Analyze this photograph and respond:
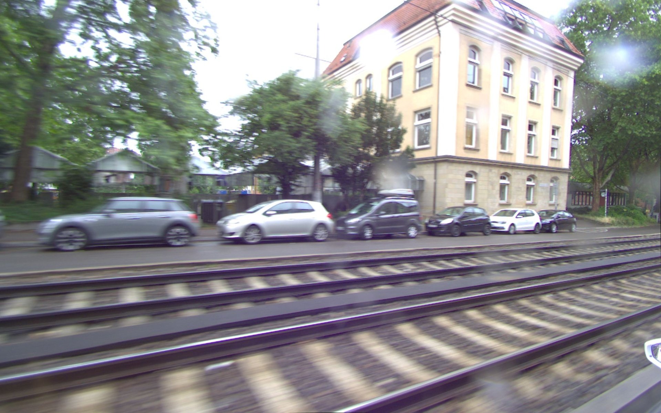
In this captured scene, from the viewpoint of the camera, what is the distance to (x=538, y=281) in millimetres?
6244

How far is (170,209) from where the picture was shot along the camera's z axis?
10147mm

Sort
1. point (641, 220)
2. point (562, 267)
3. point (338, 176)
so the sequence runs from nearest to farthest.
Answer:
point (562, 267) < point (338, 176) < point (641, 220)

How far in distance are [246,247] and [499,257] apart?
24.3 ft

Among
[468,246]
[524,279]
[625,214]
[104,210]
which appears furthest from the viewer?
[625,214]

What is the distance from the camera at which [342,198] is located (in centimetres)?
2327

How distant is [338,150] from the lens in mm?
15596

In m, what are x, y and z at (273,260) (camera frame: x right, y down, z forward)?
(-1.28, 1.07, 7.27)

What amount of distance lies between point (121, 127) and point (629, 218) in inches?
1833

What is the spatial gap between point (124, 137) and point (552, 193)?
107ft

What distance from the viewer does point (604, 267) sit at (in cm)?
870

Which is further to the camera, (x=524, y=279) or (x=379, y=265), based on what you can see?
(x=379, y=265)

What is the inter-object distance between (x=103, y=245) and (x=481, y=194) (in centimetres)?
2322

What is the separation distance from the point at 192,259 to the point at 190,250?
2.20 meters

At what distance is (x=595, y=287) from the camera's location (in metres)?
6.55

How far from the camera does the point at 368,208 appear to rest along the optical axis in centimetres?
1406

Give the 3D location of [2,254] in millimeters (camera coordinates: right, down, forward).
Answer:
(-7127, 950, 7308)

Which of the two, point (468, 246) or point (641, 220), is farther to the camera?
point (641, 220)

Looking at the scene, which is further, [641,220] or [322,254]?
[641,220]

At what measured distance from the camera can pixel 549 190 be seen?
84.6ft

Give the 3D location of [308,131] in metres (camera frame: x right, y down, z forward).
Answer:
(-1.04, -3.22, 14.72)

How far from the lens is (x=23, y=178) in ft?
48.6

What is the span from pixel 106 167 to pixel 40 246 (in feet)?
37.3
